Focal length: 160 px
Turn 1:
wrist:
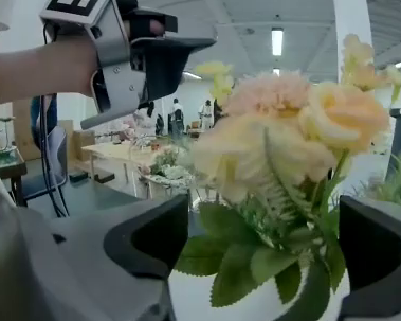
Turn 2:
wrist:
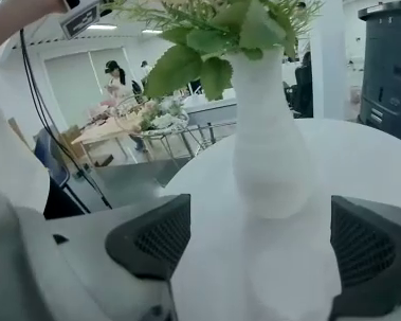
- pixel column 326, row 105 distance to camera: 972 mm
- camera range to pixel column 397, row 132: 388 mm
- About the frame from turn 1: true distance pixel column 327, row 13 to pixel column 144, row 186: 4150 mm
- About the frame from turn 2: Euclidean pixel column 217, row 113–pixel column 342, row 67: 1103 mm
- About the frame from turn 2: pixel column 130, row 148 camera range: 3255 mm
